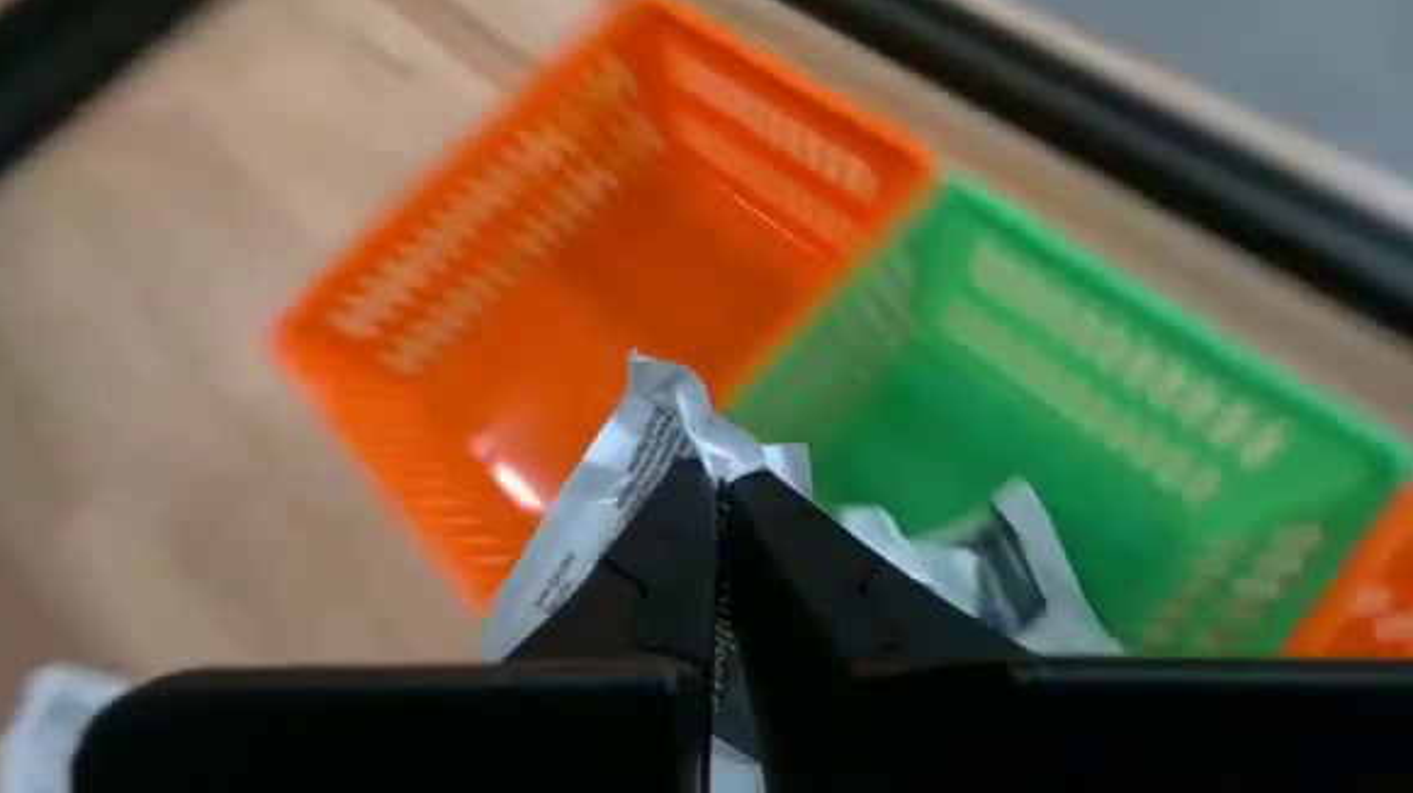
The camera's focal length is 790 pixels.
After spinning the image a half circle, would the green basket near [991, 366] lie left or right of centre?
Left
To push the green basket near [991, 366] aside, should the gripper travel along the right or left part of the frame?
Right
